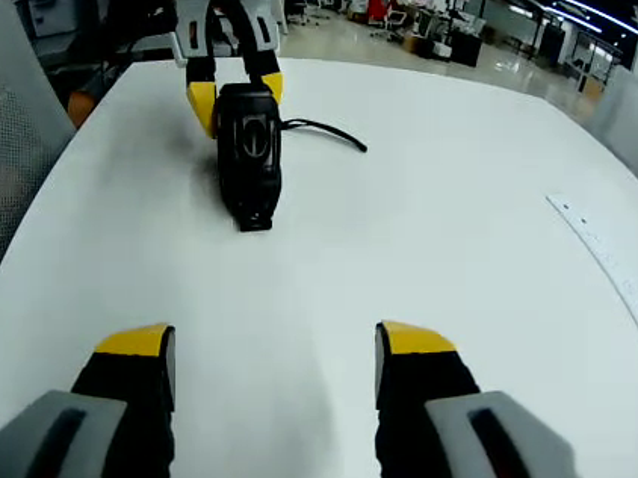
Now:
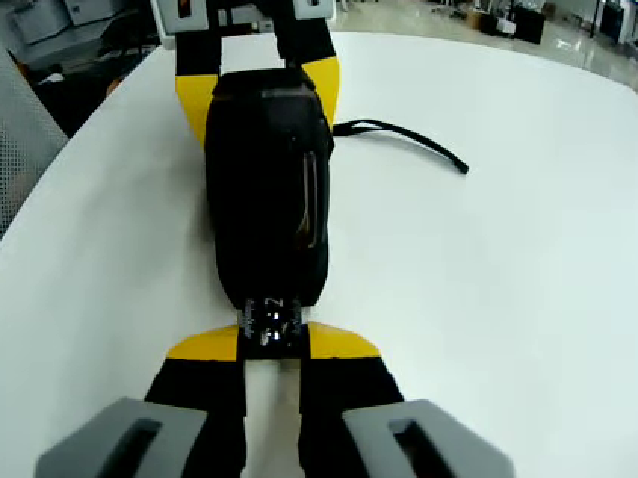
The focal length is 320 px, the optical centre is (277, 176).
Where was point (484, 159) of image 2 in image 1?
[381, 143]
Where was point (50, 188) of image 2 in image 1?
[69, 158]
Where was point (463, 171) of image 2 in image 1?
[363, 151]
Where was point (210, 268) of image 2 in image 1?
[203, 196]
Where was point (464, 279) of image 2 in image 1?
[361, 203]
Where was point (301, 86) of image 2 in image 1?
[266, 91]
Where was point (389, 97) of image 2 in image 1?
[315, 105]
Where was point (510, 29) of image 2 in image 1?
[446, 52]
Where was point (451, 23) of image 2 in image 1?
[388, 47]
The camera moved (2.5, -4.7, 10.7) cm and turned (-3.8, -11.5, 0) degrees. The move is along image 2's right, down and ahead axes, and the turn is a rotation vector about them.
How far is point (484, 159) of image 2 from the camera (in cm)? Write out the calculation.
Match in image 1: (381, 143)
Lens distortion: too large to triangulate
Depth ≈ 21.2 cm
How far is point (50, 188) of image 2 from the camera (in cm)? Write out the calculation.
Match in image 1: (69, 158)
Lens distortion: too large to triangulate
Depth ≈ 20.7 cm
